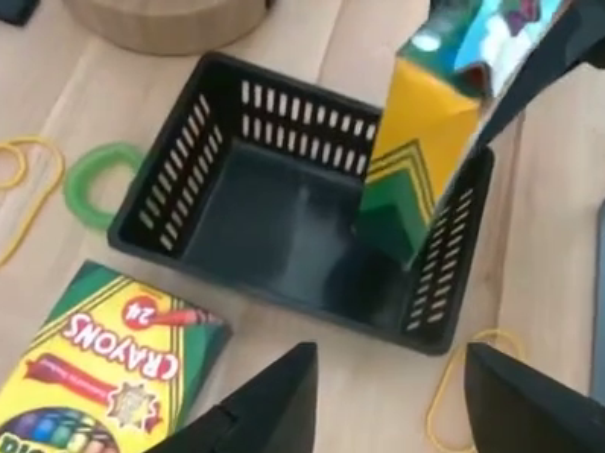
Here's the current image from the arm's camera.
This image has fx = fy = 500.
Operator: Is the yellow-and-green crayon box @ (x=421, y=145) beyond where the jaws end up after a 2.9 cm advance along their pointing direction? Return JSON.
Robot: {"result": true}
Operator: Teleop check — nudging the hand 23 cm forward, would it still be short of the black basket @ (x=224, y=213)? Return JSON.
Robot: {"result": false}
Operator: In the image from the wrist camera, what shift lines the gripper up on the yellow-and-green crayon box @ (x=421, y=145)? Give it in centimetres. Return JSON. Positive means left and down.
Robot: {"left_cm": -0.9, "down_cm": -4.1}
Operator: How far is the black basket @ (x=224, y=213) laterally from where the fingertips are? Give it in centimetres. Return JSON. Positive means left.
Robot: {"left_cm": 8.2}
